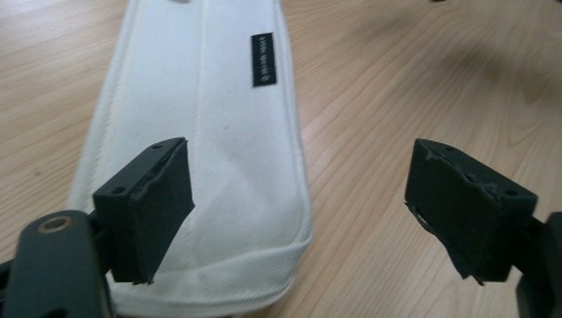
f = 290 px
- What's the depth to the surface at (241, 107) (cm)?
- Close to 18.8 cm.
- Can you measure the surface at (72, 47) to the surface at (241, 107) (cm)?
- Approximately 13.0 cm.
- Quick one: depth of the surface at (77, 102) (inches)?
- Around 7.0 in.
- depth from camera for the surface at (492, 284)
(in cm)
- Estimated at 17.0 cm.
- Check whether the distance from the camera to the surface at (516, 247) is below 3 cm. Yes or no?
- no
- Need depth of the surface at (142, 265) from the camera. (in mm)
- Somewhere near 71 mm.
